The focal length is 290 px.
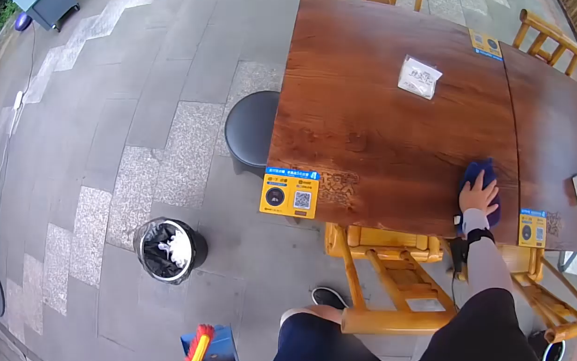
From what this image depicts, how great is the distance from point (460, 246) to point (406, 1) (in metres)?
1.801

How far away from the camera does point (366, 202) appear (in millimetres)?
644

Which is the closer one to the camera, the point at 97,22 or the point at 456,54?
the point at 456,54

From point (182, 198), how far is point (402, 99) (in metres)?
1.188

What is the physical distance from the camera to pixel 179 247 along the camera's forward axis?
1.274 meters

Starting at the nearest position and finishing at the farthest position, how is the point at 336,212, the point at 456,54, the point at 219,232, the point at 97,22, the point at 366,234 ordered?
the point at 336,212, the point at 456,54, the point at 366,234, the point at 219,232, the point at 97,22

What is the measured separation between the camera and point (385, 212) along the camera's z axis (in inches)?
25.18

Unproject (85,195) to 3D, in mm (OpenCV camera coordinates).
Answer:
(-1271, 79, 1474)

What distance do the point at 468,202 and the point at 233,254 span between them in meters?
1.096

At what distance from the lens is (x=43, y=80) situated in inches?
66.84

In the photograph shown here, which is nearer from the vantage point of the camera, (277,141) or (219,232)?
(277,141)

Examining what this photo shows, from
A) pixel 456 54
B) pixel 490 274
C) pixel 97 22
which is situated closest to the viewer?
pixel 490 274

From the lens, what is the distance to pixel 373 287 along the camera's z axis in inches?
50.72

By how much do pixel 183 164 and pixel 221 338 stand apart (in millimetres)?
905

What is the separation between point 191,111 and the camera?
5.035 feet

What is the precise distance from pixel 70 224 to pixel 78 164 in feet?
1.292

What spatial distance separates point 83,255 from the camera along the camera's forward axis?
139.3 cm

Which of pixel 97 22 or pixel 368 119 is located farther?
pixel 97 22

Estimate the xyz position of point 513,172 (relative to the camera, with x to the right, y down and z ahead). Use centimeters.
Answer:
(64.3, -3.0, 63.5)

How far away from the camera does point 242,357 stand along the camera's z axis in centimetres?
127.8

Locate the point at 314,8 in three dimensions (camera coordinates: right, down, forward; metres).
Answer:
(0.079, -0.533, 0.774)

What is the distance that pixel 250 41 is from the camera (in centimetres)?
163.5

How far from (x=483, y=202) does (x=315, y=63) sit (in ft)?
1.835
